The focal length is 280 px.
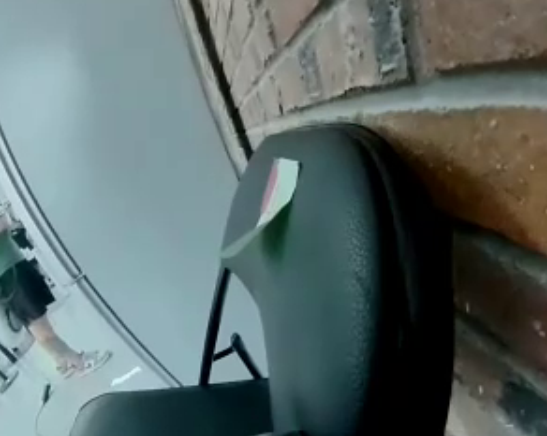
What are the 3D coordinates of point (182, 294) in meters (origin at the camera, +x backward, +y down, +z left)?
(-0.826, 0.210, 0.270)

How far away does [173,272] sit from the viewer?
804 mm

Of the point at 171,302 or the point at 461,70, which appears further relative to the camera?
the point at 171,302

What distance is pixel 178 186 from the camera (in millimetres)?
758

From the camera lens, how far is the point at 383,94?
13.7 cm

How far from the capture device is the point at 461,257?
115 millimetres

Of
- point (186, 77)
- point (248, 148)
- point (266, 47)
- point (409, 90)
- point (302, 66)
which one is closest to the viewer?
point (409, 90)

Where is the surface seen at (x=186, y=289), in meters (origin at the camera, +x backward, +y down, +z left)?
(-0.825, 0.194, 0.256)

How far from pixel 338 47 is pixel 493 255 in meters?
0.144

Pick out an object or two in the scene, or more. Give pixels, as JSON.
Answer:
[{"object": "backrest", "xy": [325, 298]}]

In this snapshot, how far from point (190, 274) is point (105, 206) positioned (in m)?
0.280

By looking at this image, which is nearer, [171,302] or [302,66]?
[302,66]

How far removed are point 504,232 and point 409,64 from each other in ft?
0.260

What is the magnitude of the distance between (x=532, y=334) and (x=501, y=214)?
2.13 inches

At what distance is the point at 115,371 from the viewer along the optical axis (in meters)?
1.524

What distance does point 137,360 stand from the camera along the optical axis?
0.829 meters

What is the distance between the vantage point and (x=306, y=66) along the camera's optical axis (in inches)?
8.75

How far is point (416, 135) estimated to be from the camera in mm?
121
